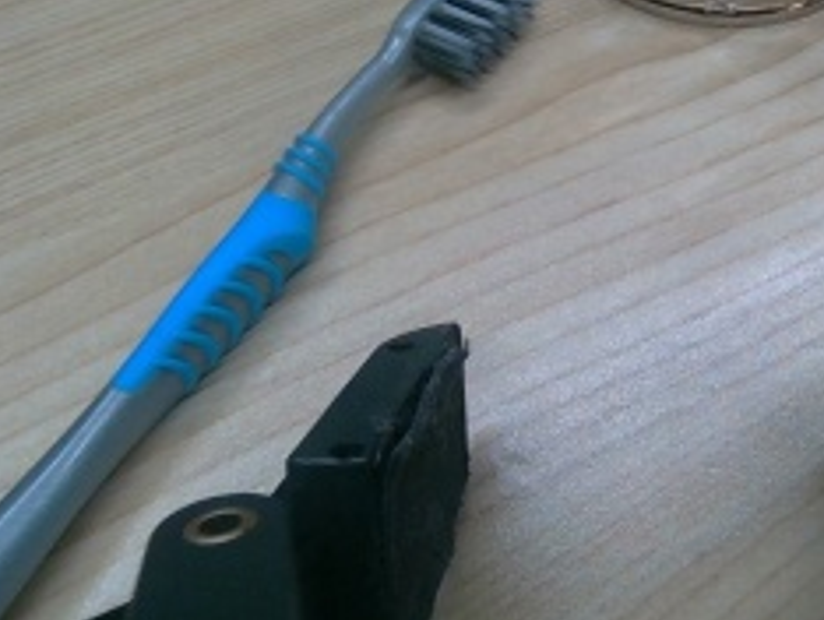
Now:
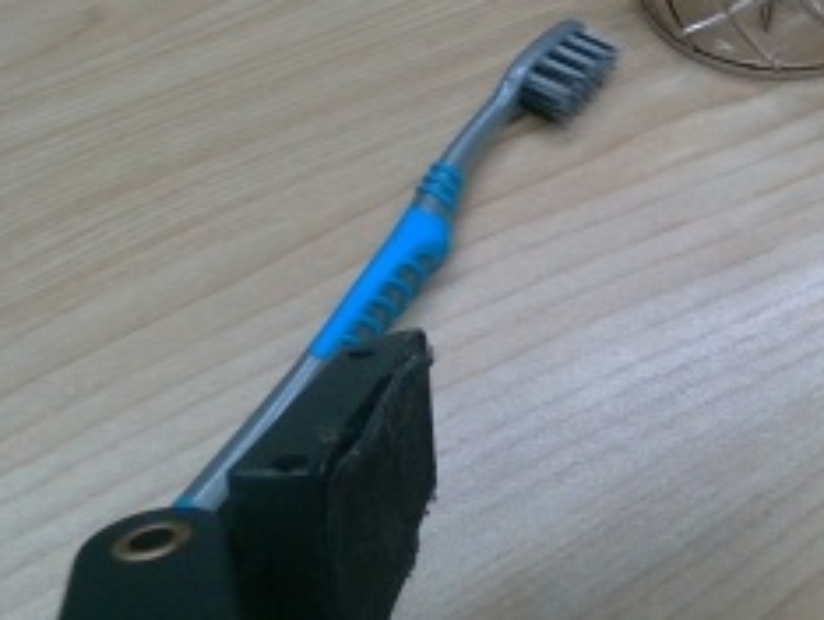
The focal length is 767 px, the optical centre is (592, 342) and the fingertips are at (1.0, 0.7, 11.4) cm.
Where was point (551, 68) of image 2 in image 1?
[450, 16]
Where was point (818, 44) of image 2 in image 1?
out of view
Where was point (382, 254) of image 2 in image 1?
[218, 254]
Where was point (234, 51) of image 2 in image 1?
[75, 9]
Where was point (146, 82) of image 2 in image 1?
out of view
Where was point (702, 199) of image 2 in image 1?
[639, 171]
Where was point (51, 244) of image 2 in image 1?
out of view
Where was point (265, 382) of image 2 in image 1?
[63, 422]
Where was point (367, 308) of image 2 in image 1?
[194, 323]
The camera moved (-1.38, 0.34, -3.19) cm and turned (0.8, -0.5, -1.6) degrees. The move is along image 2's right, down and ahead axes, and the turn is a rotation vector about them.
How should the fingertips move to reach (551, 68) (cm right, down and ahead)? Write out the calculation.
Match in image 1: (450, 16)
Lens distortion: small
Without the rotation = (450, 16) rotated by (-0.8, 0.5, 1.6) degrees = (467, 25)
Shift in x = 467 − 551 = -84 px
Pixels from centre = 467 − 592 = -125 px
Depth = (focal length × move right − pixels from centre × move ahead) ÷ shift = (767 × (-1.38) − (-125) × (-3.19)) ÷ (-84) = (-1058.46 − 398.75) ÷ (-84) = -1457.21 ÷ (-84) = 17.3 cm
Right of the camera = (x − centre x) × depth ÷ focal length = (551 − 592) × 17.3 ÷ 767 = -0.9 cm
Down from the camera = (y − centre y) × depth ÷ focal length = (68 − 342) × 17.3 ÷ 767 = -6.2 cm
From the fingertips = (right, down, depth) − fingertips = (-0.9, -6.2, 17.3) − (1.0, 0.7, 11.4) = (-1.9, -6.9, 5.9) cm
Would closing now pinch that exact spot? no
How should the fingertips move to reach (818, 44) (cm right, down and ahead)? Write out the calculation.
Match in image 1: out of view, so can't triangulate
Estimated depth ≈ 18.0 cm
Right of the camera = (x − centre x) × depth ÷ focal length = (818 − 592) × 18.0 ÷ 767 = 5.3 cm
Down from the camera = (y − centre y) × depth ÷ focal length = (44 − 342) × 18.0 ÷ 767 = -7.0 cm
From the fingertips = (right, down, depth) − fingertips = (5.3, -7.0, 18.0) − (1.0, 0.7, 11.4) = (4.3, -7.7, 6.6) cm
Would closing now pinch that exact spot? no
